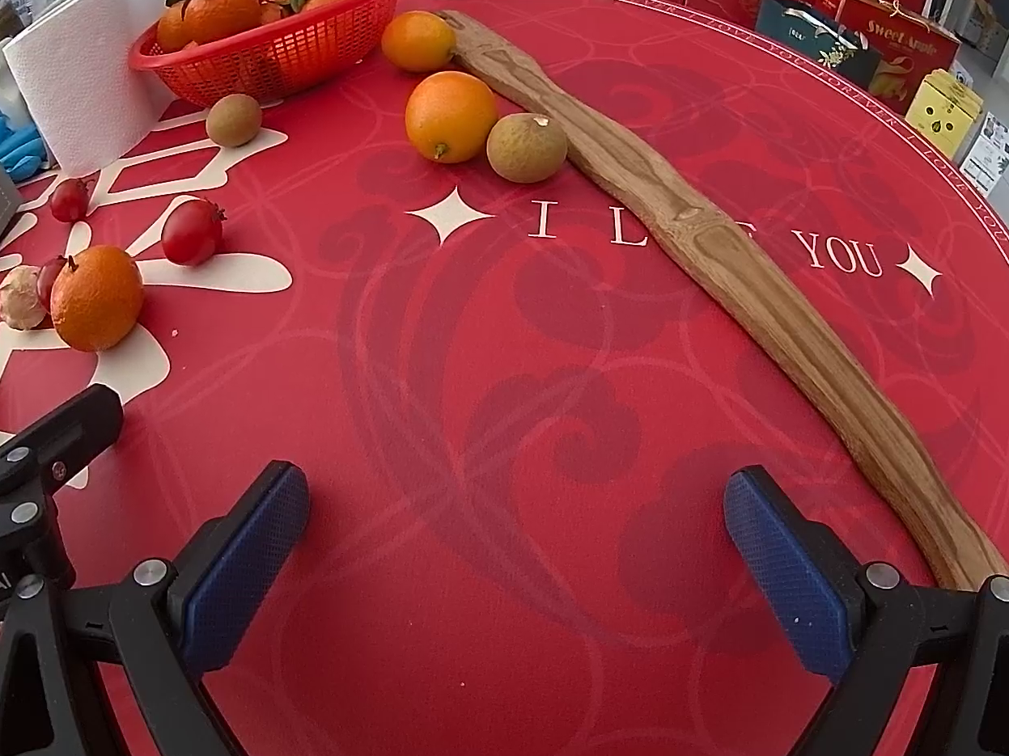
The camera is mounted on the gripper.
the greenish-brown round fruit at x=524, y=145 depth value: 0.157m.
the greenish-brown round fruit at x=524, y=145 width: 0.027m.
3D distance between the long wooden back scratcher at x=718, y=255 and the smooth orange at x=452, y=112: 0.100m.
